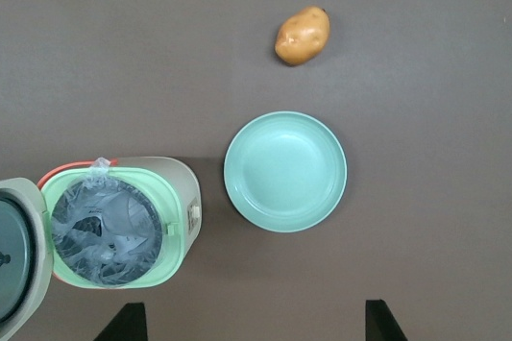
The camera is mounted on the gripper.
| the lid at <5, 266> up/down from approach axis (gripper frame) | 8.6 cm down. |
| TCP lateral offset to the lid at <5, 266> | 30.0 cm left. |
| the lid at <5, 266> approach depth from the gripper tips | 24.2 cm. |
